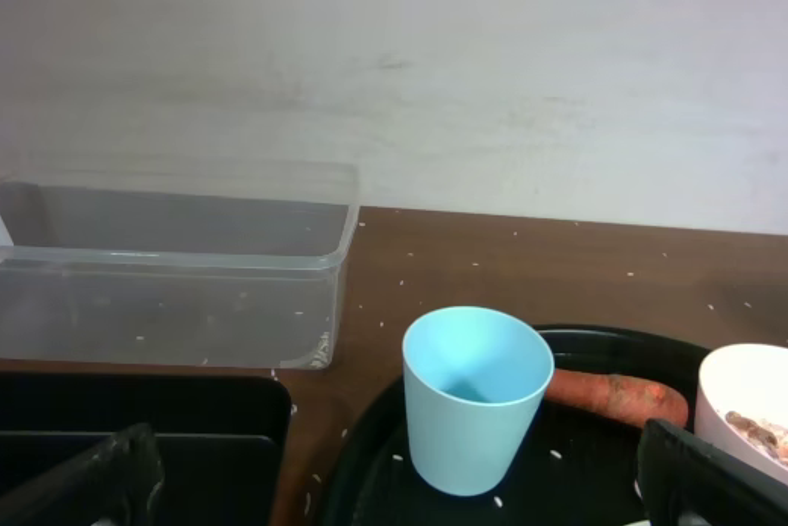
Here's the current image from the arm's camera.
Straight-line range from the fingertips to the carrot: 10.2 in.
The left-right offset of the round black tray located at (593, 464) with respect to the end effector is 4.5 in right.
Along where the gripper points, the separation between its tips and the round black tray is 5.7 in.
